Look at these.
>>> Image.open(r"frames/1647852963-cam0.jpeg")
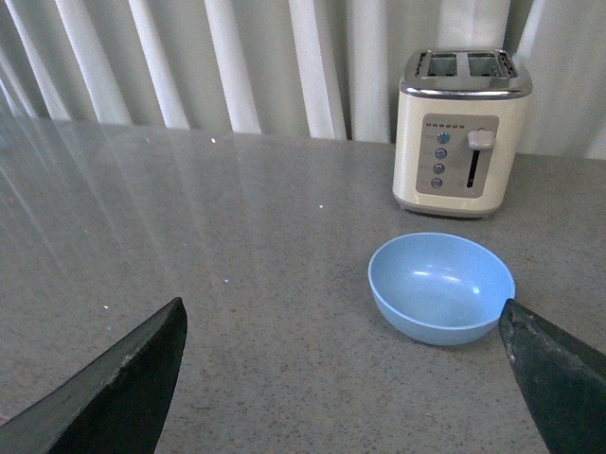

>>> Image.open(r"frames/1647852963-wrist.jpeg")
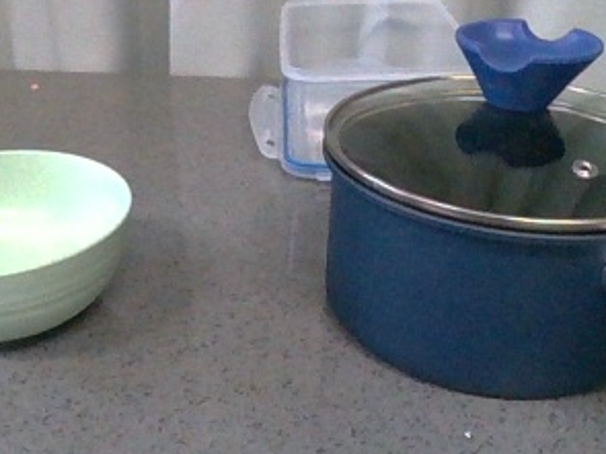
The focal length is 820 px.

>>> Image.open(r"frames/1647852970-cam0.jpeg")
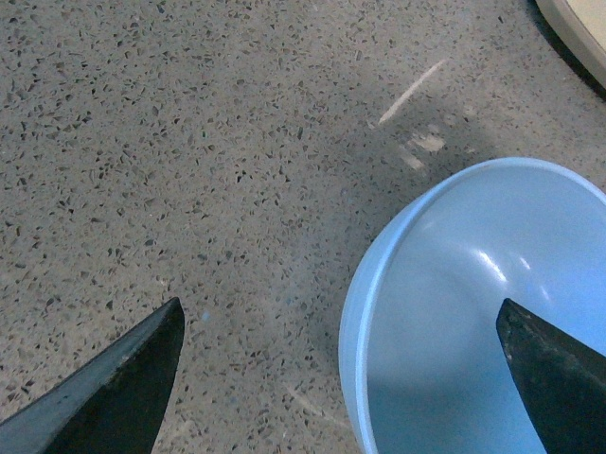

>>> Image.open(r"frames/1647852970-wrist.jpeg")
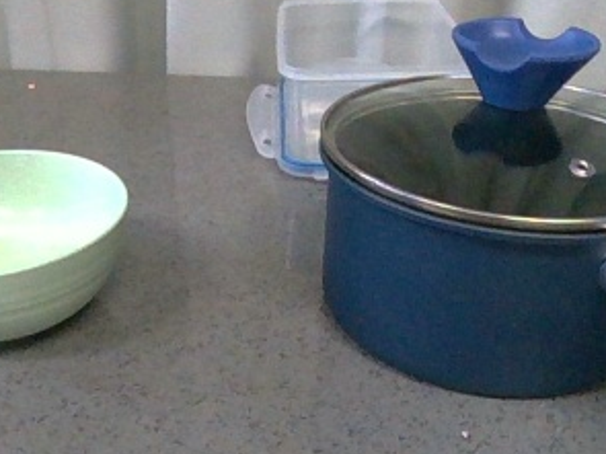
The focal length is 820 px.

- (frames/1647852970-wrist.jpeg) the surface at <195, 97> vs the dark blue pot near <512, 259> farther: the surface at <195, 97>
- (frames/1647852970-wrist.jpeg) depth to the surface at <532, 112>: 367 mm
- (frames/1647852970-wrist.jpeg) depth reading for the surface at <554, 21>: 718 mm
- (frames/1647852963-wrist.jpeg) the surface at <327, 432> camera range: 332 mm
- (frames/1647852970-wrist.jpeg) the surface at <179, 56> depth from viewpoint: 749 mm
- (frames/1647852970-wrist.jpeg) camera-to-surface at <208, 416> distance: 337 mm
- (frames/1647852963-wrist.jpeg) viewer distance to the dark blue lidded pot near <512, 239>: 313 mm
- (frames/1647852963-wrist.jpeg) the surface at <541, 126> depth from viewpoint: 372 mm
